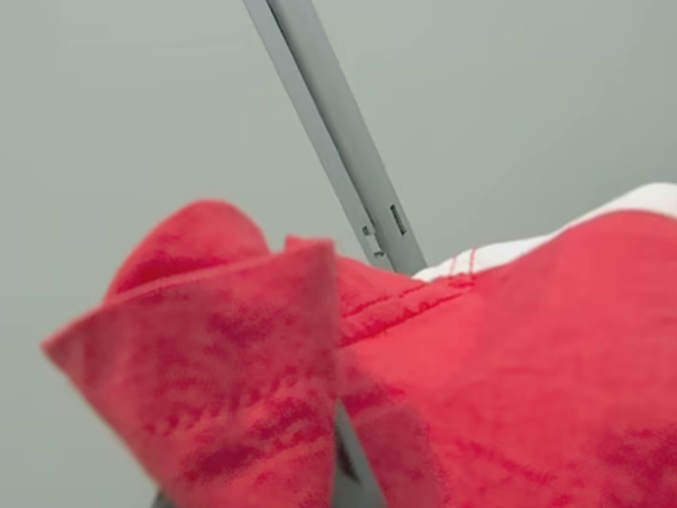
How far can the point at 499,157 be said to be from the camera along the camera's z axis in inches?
36.60

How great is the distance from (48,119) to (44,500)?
0.286 m

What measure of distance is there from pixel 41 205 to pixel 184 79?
0.180 m

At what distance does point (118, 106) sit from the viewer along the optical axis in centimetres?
57.0

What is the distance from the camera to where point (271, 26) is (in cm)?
70.1

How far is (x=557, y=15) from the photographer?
105.4 cm

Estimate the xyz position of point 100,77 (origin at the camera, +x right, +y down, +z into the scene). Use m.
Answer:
(-0.188, -0.141, 0.561)

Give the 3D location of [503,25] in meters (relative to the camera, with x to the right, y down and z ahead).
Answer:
(0.208, -0.288, 0.964)

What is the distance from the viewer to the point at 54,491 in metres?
0.492

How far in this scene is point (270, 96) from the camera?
687mm

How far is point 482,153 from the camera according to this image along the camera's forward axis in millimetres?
906

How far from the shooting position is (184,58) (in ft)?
2.041

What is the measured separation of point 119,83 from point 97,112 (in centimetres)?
3.3

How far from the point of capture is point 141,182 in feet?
1.897

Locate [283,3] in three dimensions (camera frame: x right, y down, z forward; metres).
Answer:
(-0.054, -0.242, 0.714)
